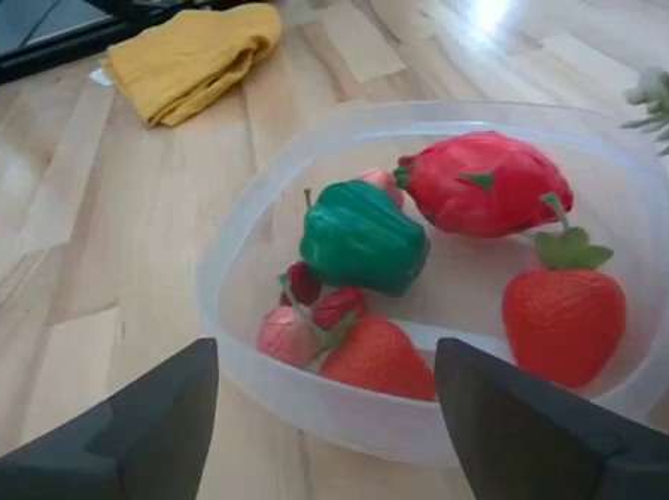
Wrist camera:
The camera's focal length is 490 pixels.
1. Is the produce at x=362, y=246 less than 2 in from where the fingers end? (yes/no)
No
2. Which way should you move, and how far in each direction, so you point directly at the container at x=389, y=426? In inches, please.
0.8 in to the right / 1.6 in down
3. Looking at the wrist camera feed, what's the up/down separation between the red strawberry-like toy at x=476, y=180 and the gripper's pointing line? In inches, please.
0.8 in up
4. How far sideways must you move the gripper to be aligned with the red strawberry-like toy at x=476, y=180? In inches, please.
2.7 in to the right
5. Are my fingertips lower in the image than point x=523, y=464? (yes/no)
No
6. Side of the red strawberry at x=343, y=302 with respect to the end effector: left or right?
Right
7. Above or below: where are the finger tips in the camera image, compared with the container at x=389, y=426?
Above
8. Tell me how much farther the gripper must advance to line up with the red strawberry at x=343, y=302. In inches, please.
Approximately 3.3 in
